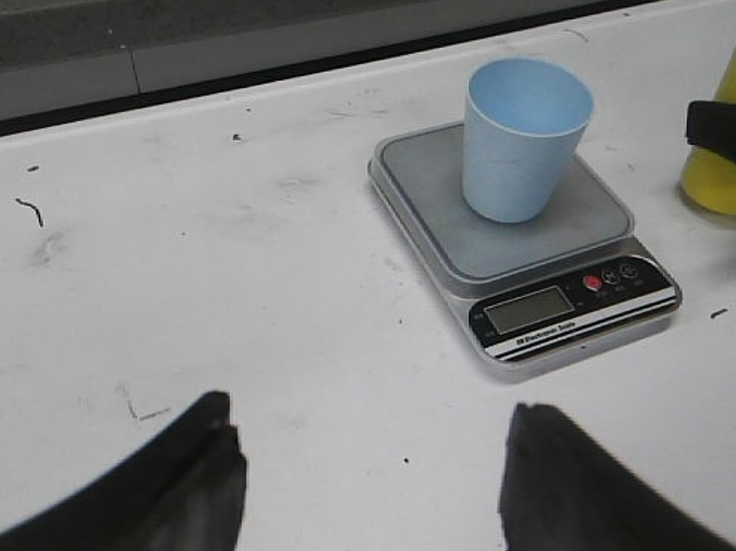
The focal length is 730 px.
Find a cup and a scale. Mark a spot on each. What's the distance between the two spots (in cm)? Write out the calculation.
Cup: at (529, 108), depth ≈ 46.5 cm
Scale: at (545, 291), depth ≈ 46.3 cm
Difference in the image plane ≈ 11.7 cm
Depth difference = 46.5 - 46.3 = 0.2 cm
Straight-line distance = √(difference in the image plane² + depth difference²) = √(11.7² + 0.2²) = 11.7 cm
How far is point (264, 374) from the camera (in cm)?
43.6
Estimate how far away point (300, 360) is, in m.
0.443
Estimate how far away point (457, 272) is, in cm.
45.0
